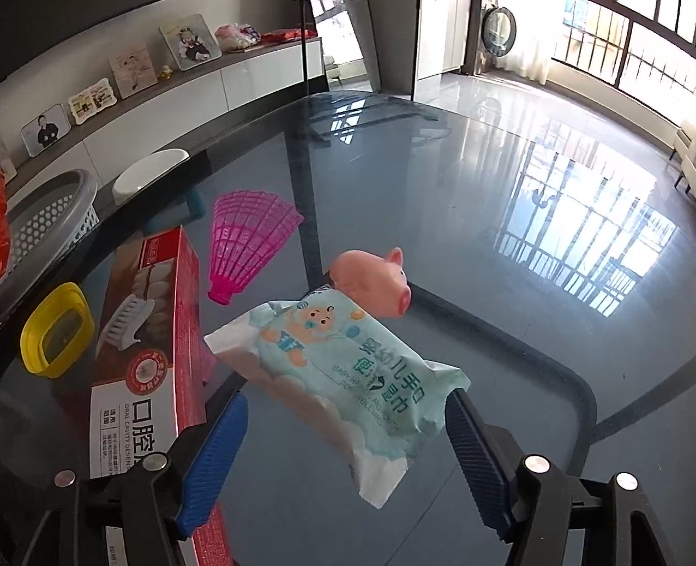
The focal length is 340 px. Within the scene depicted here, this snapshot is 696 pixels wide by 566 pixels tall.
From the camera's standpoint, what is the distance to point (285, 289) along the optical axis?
0.693 feet

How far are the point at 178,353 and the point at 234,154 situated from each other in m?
0.269

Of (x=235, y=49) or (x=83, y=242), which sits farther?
(x=235, y=49)

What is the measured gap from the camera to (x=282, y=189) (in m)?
0.286

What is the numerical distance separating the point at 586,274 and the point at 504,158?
0.569 ft

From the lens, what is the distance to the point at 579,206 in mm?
279

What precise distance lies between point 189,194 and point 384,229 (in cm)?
19.3

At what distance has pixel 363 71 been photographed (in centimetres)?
162.6

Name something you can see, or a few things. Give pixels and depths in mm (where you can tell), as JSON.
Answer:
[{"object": "glass table", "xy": [508, 272]}, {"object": "pale blue wet-wipe pack", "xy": [345, 359], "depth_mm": 140}, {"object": "long red toothpaste box", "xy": [148, 359], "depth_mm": 136}, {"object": "pink pig toy", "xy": [372, 283], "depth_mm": 169}, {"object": "yellow lid", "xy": [55, 338]}]

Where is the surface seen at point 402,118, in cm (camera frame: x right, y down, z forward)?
(6.9, -21.3, 39.1)

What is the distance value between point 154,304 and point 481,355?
0.601ft

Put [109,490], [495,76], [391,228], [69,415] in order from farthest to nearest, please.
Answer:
[495,76]
[391,228]
[69,415]
[109,490]

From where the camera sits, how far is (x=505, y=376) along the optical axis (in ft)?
0.550

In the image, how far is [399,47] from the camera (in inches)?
57.33

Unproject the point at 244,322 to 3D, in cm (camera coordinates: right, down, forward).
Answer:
(-5.0, 1.9, 15.6)

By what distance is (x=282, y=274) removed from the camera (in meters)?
0.219

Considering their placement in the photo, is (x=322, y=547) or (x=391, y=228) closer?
(x=322, y=547)

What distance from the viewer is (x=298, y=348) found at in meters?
0.145
